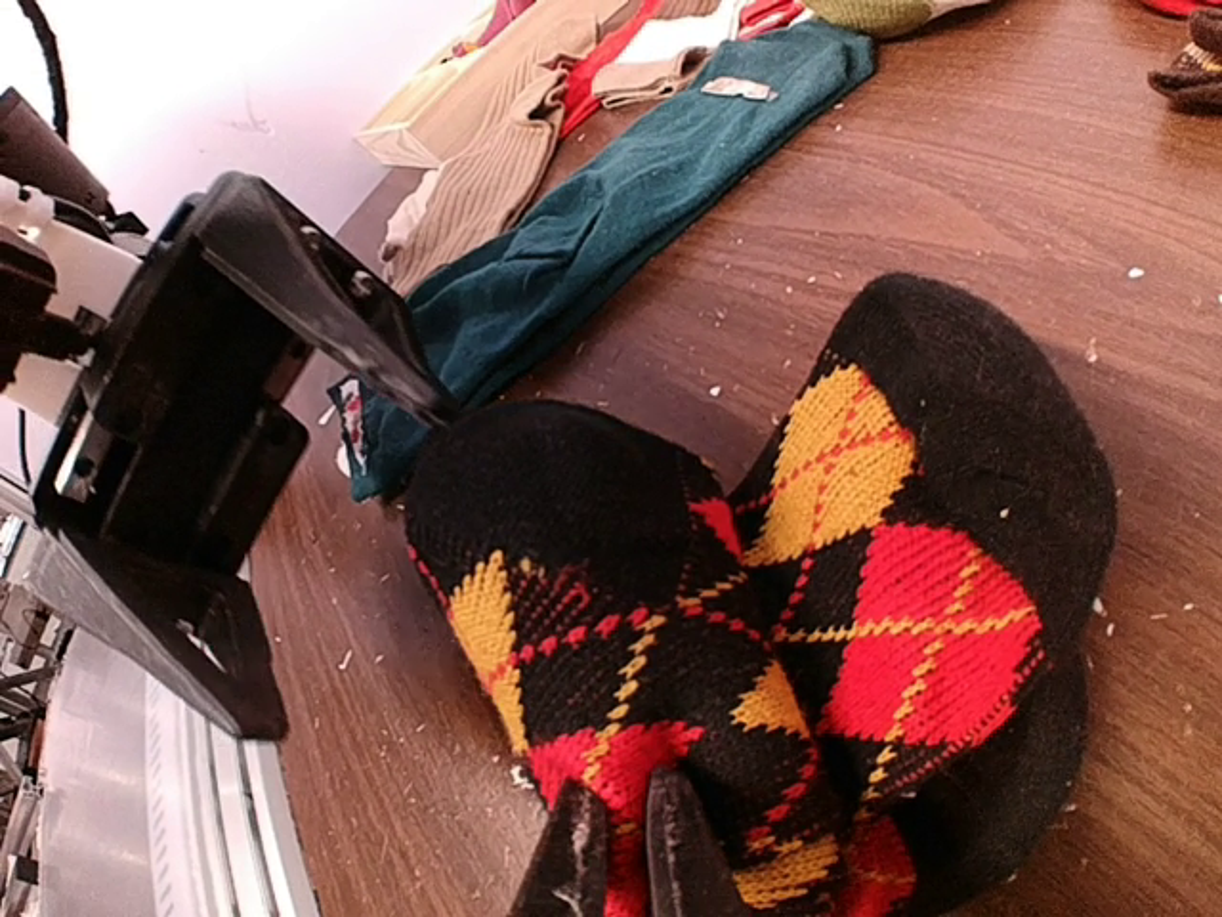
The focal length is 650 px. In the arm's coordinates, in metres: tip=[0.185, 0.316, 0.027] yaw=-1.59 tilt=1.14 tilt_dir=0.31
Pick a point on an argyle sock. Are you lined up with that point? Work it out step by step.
Argyle sock: pixel (575, 543)
Spot straight below the gripper: (716, 809)
Offset right in the picture: about 0.005 m, after correcting for the viewing angle (in raw pixels, the point is left of the landing spot)
Offset up in the picture: about 0.036 m
Picture right, in the arm's axes = (cos(yaw), sin(yaw)) = (cos(-1.59), sin(-1.59)) = (-0.019, -1.000)
Picture up, in the arm's axes = (-sin(yaw), cos(yaw)) = (1.000, -0.019)
Move = offset right * picture right + offset up * picture up = 0.005 * (-0.019, -1.000) + 0.036 * (1.000, -0.019) = (0.036, -0.006) m
Target = tip + move = (0.185, 0.316) + (0.036, -0.006) = (0.221, 0.310) m
Length of the move = sqrt(0.036^2 + (-0.006)^2) = 0.036 m
Lined up (within 0.02 m)? 0.036 >= 0.02, so no
